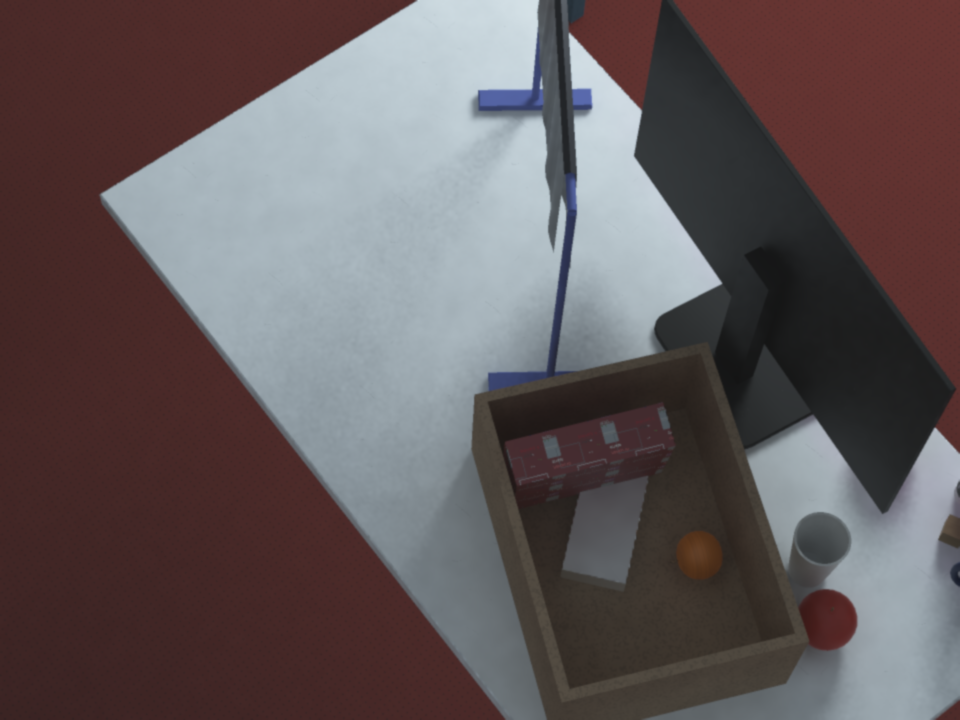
The box located at (x=604, y=534) has a depth from the camera of 2.61 meters.
The 3D distance between the monitor located at (x=779, y=278) and the cup located at (x=817, y=548) comes to 0.37 meters.
In the depth comparison of the point at (x=4, y=639) and the cup located at (x=817, y=548), the closer one is the cup located at (x=817, y=548).
Of the pair the point at (x=879, y=268) and the monitor located at (x=779, y=278), the one farther out is the point at (x=879, y=268).
